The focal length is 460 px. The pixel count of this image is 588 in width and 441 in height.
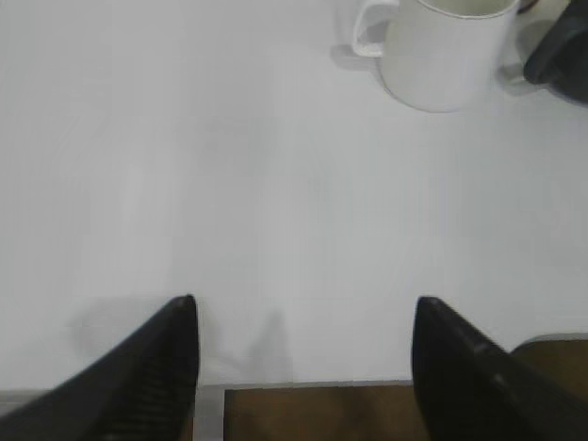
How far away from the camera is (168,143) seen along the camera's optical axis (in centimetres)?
35.2

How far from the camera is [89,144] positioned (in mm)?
351

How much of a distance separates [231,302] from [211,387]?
0.162 ft

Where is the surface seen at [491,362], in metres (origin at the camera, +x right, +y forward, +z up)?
(0.036, 0.086, -0.026)

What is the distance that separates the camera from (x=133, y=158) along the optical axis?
34.4 cm

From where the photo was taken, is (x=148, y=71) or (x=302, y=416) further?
(x=148, y=71)

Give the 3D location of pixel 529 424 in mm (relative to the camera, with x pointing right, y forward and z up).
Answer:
(33, 67, -29)

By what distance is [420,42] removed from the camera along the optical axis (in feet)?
1.100

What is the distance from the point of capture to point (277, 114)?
0.368m

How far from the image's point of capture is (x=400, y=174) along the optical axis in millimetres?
337

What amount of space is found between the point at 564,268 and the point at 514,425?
0.891 ft

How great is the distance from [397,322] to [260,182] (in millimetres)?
134

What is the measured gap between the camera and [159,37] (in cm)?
41.5

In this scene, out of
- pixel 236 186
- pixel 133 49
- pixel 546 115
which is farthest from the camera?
pixel 133 49

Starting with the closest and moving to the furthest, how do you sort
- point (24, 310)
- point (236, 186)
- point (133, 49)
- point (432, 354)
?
point (432, 354) < point (24, 310) < point (236, 186) < point (133, 49)

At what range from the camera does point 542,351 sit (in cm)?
27.3

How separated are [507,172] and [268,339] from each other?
0.210 metres

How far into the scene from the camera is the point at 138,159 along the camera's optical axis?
344 mm

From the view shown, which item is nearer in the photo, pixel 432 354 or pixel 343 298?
pixel 432 354

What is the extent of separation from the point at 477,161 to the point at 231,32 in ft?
0.796

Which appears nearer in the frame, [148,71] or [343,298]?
[343,298]

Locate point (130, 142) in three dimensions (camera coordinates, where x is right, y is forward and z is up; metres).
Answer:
(-0.124, 0.352, 0.059)

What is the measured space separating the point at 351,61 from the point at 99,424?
1.245ft
